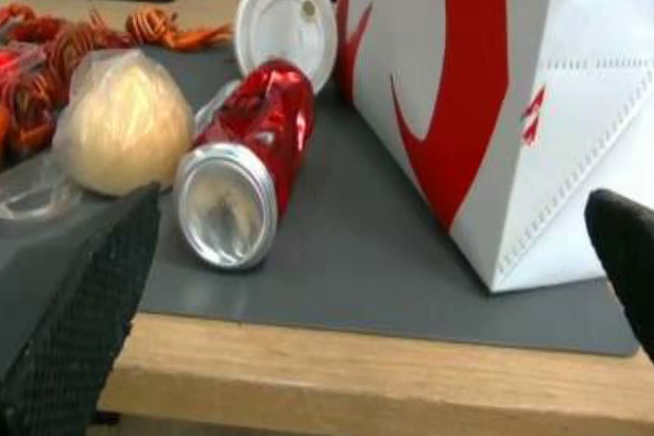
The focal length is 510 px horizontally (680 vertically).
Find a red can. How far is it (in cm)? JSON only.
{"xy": [250, 159], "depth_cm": 26.2}
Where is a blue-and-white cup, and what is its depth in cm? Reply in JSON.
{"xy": [285, 24], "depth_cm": 44.4}
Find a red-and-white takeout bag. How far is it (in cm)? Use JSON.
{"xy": [581, 7], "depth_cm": 23.5}
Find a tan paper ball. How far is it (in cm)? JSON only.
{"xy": [122, 123], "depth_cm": 31.8}
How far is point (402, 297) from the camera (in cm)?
27.3
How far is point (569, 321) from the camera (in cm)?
26.6
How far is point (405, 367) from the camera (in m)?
0.234
